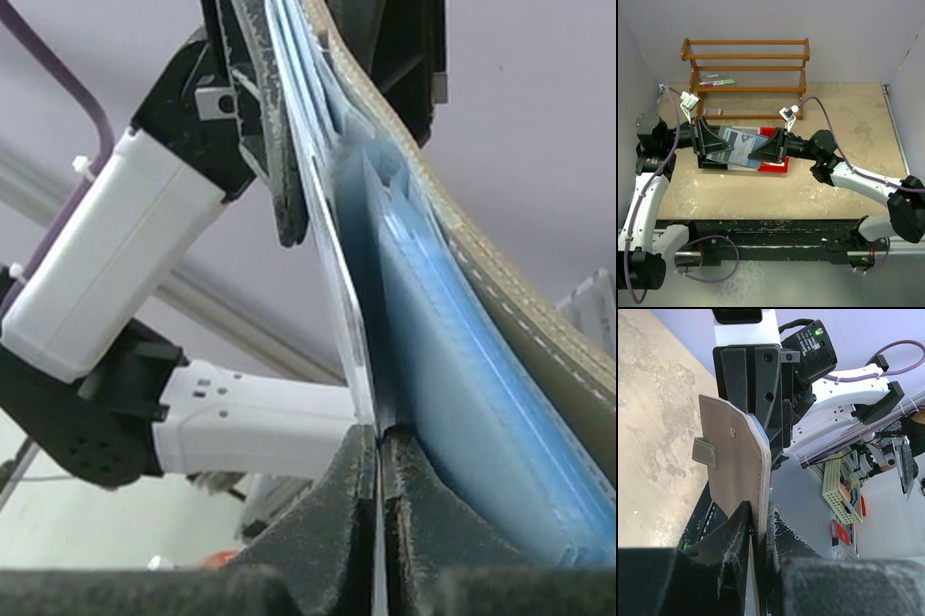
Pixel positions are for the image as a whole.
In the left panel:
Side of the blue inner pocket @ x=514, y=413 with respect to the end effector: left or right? Right.
